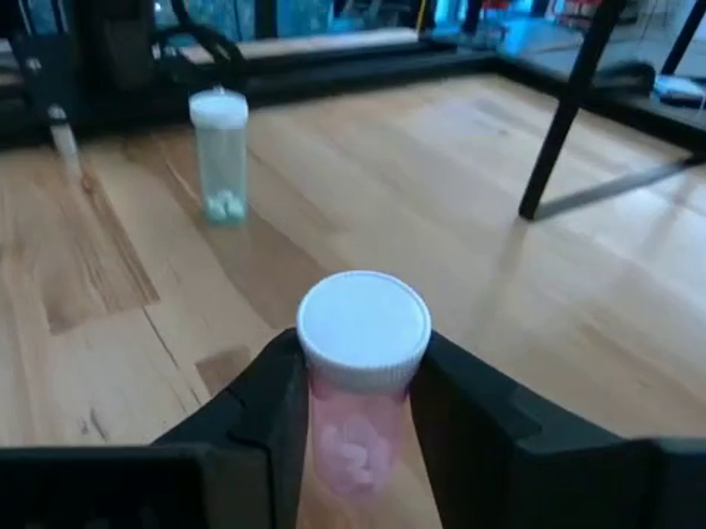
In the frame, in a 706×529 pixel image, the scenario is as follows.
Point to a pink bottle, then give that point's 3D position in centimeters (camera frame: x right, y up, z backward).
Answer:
[355,397], at (0.0, -2.5, -9.2)

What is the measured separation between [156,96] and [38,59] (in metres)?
0.077

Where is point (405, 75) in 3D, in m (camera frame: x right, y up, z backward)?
(0.049, 0.180, -0.457)

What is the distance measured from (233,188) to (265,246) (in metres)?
0.036

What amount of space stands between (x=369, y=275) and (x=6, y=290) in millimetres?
180

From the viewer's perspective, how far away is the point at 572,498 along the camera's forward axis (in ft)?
0.159

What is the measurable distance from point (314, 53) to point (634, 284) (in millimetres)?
344

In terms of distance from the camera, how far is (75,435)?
148 mm

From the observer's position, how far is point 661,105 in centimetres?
42.6

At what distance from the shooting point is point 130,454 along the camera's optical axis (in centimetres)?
3.4

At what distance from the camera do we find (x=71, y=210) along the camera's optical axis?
0.245 meters

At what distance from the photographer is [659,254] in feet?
0.898

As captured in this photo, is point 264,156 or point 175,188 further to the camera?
point 264,156

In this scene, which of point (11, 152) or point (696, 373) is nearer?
point (696, 373)

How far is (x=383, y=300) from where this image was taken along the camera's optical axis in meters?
0.096

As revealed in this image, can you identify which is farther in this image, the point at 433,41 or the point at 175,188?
the point at 433,41

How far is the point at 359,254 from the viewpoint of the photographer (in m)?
0.242

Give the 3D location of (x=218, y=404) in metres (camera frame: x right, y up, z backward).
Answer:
(-0.020, -0.020, -0.068)
